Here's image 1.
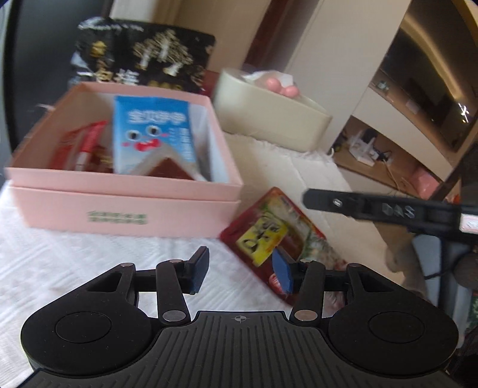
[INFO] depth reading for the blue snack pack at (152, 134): 21 cm
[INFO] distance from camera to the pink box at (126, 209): 15 cm
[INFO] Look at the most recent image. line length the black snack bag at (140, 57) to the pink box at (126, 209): 27 cm
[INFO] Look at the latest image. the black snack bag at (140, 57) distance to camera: 28 cm
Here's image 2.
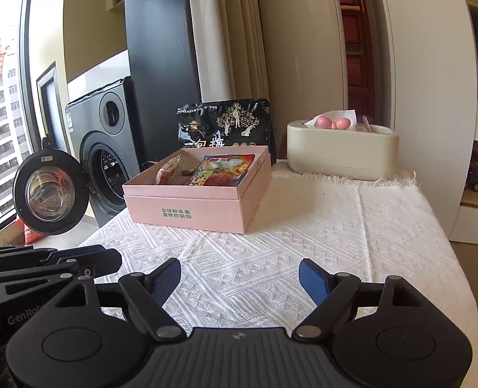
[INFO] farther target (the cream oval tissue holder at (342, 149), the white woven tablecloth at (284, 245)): the cream oval tissue holder
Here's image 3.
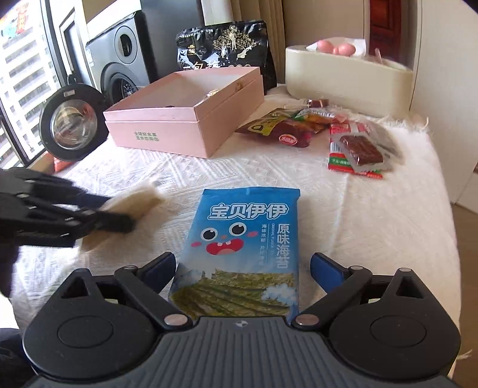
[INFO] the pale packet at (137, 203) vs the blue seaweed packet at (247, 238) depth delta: 6 cm
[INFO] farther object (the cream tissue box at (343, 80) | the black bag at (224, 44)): the black bag
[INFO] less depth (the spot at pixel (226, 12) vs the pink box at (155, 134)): the pink box at (155, 134)
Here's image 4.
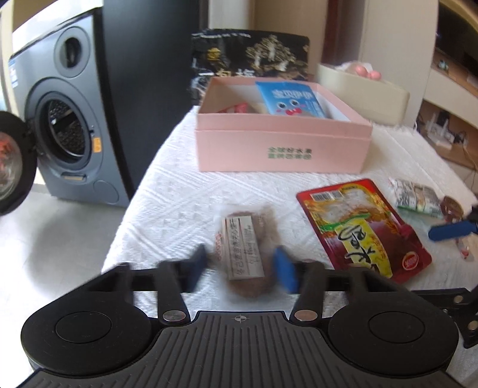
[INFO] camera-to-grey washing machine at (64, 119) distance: 73 cm
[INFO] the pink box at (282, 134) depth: 22 cm
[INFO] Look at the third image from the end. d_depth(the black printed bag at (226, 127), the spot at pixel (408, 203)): 20 cm
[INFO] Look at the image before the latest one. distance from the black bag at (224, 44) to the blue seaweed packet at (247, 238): 43 cm
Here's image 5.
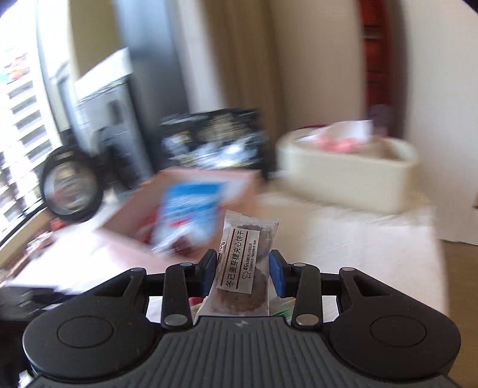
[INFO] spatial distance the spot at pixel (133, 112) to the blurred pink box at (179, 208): 63 cm
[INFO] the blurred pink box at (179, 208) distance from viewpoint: 32 cm
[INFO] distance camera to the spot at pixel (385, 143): 32 cm
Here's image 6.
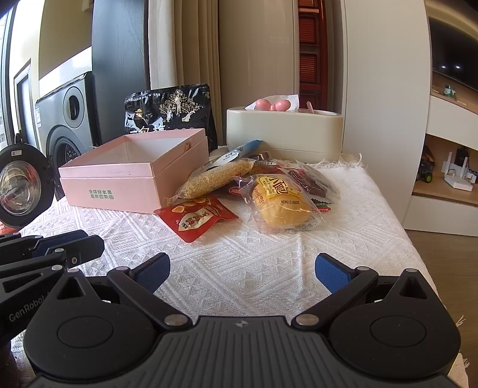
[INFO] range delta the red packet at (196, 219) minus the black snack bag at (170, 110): -23 cm
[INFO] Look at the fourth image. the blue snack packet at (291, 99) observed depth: 29 cm
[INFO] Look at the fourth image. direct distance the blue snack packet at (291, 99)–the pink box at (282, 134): 10 cm
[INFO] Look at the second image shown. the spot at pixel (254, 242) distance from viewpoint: 30 cm
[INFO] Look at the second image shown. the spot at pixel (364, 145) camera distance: 40 cm
